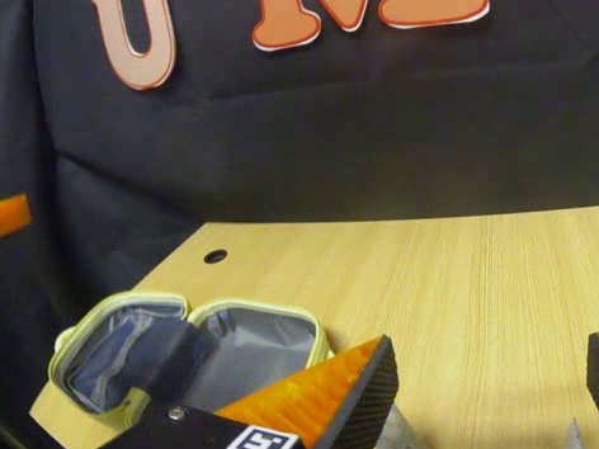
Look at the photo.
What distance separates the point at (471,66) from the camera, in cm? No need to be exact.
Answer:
47 cm
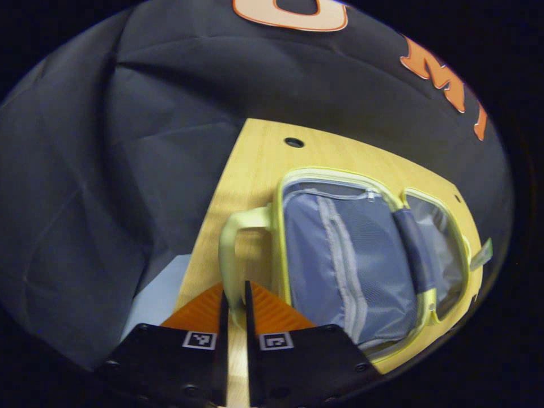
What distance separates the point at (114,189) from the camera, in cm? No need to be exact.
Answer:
44 cm
